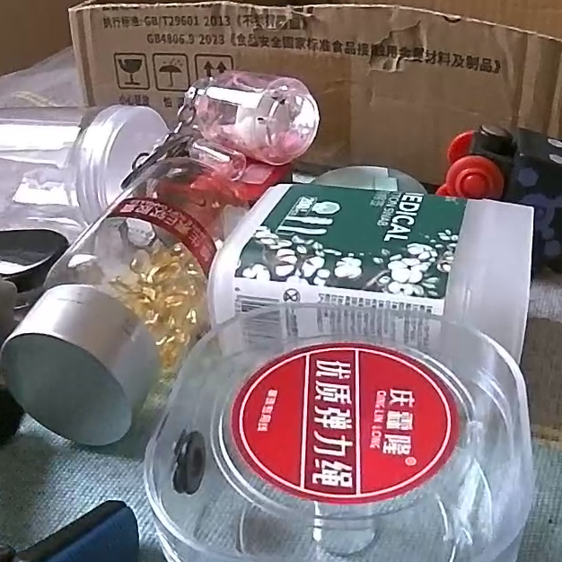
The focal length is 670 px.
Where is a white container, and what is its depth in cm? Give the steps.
Pixel: (356, 254)
Opposite edges: (222, 246), (528, 283)
Size in pixels = √((528 − 222)² + (283 − 246)²) = 308 px
Physical size ≈ 8.1 cm
Distance from the camera = focal length × physical size / size in pixels = 670 × 8.1 / 308 = 17.6 cm
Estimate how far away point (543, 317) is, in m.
0.22
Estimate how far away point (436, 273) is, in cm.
16.4
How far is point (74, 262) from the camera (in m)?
0.17
